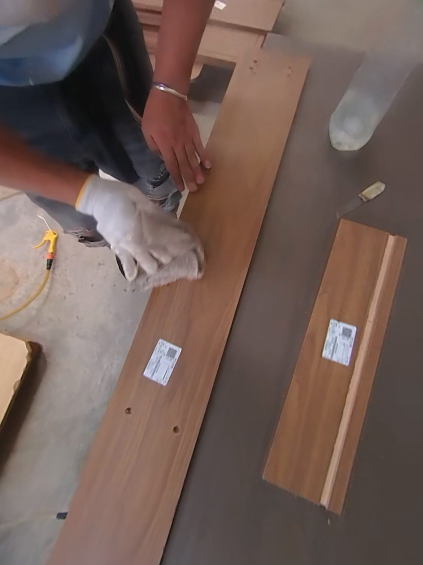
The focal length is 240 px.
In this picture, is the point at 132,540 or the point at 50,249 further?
the point at 50,249

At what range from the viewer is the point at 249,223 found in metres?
0.415

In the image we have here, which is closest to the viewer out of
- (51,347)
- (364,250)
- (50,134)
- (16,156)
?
(16,156)

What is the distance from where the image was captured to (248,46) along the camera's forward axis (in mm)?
1149

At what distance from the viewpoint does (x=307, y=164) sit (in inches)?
18.35

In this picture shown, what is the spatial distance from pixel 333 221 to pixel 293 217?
0.226 feet

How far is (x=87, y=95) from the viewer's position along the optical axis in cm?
42.9

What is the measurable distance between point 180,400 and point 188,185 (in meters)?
0.363

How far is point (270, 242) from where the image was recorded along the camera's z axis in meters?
0.441

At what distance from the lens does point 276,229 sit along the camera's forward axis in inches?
17.53

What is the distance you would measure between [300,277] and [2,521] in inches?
53.39

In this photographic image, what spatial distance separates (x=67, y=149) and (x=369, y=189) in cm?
59.5

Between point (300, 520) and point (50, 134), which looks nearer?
point (300, 520)

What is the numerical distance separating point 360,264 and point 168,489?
449 millimetres

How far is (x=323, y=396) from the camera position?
353 mm

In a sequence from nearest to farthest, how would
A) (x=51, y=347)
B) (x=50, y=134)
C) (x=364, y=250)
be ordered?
1. (x=364, y=250)
2. (x=50, y=134)
3. (x=51, y=347)

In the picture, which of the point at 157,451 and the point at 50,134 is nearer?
the point at 157,451

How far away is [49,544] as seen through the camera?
86.0cm

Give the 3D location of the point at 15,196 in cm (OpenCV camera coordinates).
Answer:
(-101.0, -44.1, 122.6)

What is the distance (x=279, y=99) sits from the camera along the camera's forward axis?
46.8 centimetres

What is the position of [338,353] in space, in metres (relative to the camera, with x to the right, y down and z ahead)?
(0.195, 0.109, 0.366)

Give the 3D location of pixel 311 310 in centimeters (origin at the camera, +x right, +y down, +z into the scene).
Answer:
(16.3, 4.5, 38.8)

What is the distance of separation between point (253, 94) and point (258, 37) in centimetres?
101.9
